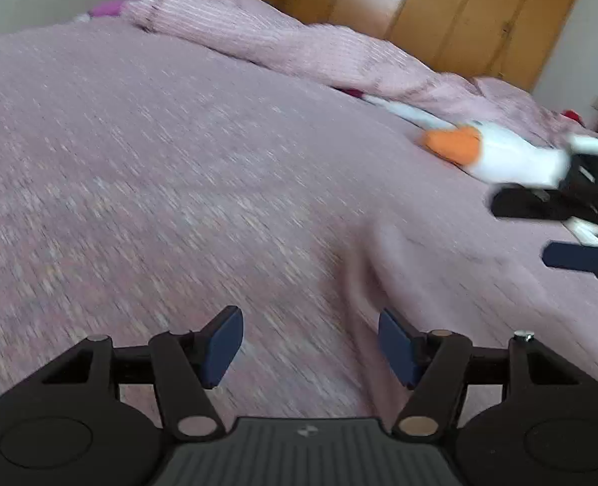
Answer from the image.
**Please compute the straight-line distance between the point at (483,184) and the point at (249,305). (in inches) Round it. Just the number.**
25

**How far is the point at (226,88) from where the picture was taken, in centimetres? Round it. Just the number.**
53

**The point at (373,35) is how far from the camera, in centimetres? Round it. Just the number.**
233

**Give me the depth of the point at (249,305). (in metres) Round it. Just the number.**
0.23

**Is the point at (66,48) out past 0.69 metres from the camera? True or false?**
false

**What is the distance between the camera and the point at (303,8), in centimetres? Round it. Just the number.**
237

